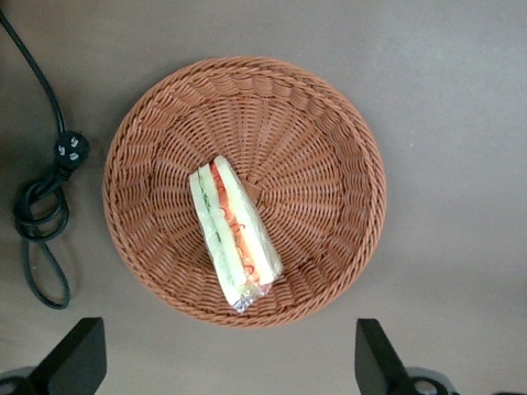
1. Which one would leave more free room on a small plate if set down on it, the sandwich or the basket near (298, 143)?
the sandwich
2. Which would be less likely to stick out past the edges of a small coaster if placed on it, the sandwich or the basket near (298, 143)?
the sandwich
